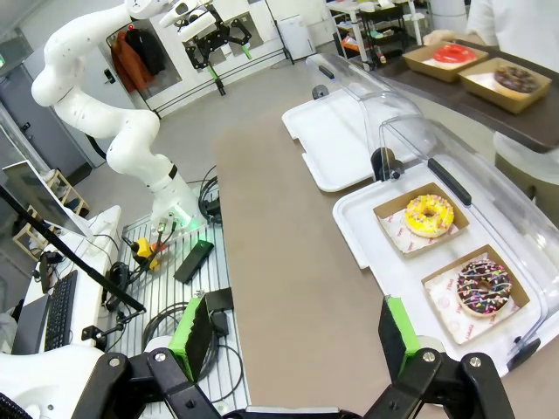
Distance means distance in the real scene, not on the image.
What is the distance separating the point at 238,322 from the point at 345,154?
486 mm

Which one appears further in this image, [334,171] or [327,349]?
[334,171]

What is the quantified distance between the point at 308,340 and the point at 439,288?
0.236m

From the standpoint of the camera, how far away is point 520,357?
305 millimetres

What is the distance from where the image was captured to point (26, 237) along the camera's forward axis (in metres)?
2.376

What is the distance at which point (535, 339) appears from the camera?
1.009ft

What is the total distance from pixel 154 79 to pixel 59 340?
12.393 feet

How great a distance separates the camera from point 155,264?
1004mm

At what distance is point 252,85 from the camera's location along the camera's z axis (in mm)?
3708

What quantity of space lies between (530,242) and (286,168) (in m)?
0.648

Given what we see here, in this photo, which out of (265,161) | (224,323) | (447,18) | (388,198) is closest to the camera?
(388,198)

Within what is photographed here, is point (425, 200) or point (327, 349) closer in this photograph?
point (327, 349)

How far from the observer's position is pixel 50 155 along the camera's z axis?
3703mm

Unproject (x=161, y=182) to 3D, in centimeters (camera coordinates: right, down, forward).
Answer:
(-37.9, -10.5, 95.5)

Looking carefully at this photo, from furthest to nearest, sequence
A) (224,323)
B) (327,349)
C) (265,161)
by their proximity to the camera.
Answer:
(265,161) > (224,323) > (327,349)

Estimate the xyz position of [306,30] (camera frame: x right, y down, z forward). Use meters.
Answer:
(0.346, -2.464, 3.682)

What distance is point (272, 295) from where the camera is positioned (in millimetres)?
592

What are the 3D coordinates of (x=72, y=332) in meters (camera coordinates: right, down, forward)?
(-0.657, 0.368, 0.798)

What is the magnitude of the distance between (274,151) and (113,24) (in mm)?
582

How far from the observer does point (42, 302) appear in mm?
947

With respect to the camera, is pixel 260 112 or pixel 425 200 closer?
pixel 425 200

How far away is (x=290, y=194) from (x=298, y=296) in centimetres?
28.5

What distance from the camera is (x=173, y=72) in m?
3.774
